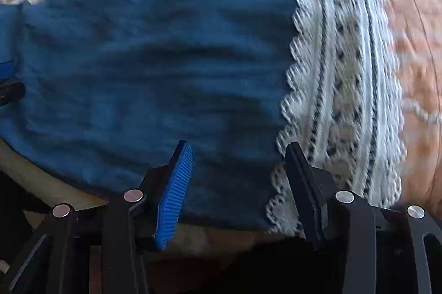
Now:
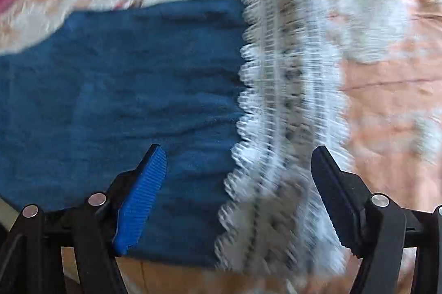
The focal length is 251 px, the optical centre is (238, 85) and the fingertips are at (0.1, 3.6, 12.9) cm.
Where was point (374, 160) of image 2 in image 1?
[423, 66]
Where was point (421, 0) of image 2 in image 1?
out of view
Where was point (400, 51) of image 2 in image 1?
out of view
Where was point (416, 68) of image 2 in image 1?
out of view
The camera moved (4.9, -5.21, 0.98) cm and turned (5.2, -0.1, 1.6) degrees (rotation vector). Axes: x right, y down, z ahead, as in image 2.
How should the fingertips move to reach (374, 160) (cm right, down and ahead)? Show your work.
Match in image 1: (423, 66)
Lens distortion: too large to triangulate
Estimated depth ≈ 13.4 cm
Right of the camera ≈ 8.4 cm
Down from the camera ≈ 4.7 cm
Offset = (right, down, depth) - fingertips = (8.4, 4.7, 13.4) - (0.1, 3.6, 12.9) = (8.3, 1.1, 0.5) cm
Between the fingers? no
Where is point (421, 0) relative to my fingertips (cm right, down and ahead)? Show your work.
Match in image 1: out of view, so can't triangulate
Estimated depth ≈ 20.6 cm
Right of the camera ≈ 19.8 cm
Down from the camera ≈ -9.3 cm
Offset = (right, down, depth) - fingertips = (19.8, -9.3, 20.6) - (0.1, 3.6, 12.9) = (19.7, -12.9, 7.7) cm
Between the fingers? no
